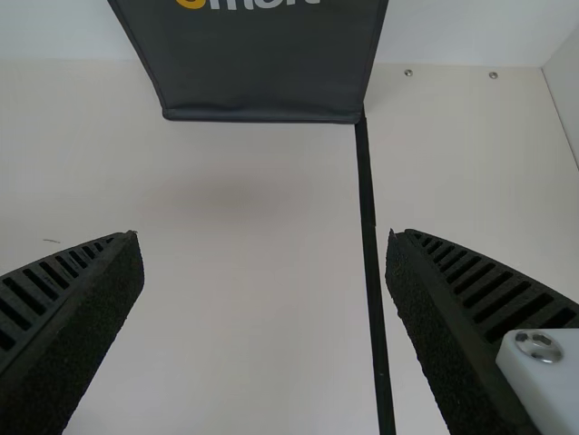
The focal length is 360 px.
Prompt: Give me the range from the camera to pixel (566, 262). Give it in inches.
Response: Maybe 17.7 inches.

Prompt: At what distance from the camera does pixel (515, 54) appear, in inches?
Response: Around 21.9 inches.

Prompt: Going by depth from the camera, is pixel (42, 123) the nearer one relative to pixel (270, 247)? Yes or no?
Response: No.

Prompt: How far off is pixel (368, 32) from whoever took this picture, in inches?
Response: Its depth is about 15.9 inches.

Prompt: Can you tell how far pixel (421, 71) is from the camera, in inches?
Response: Estimated at 22.7 inches.

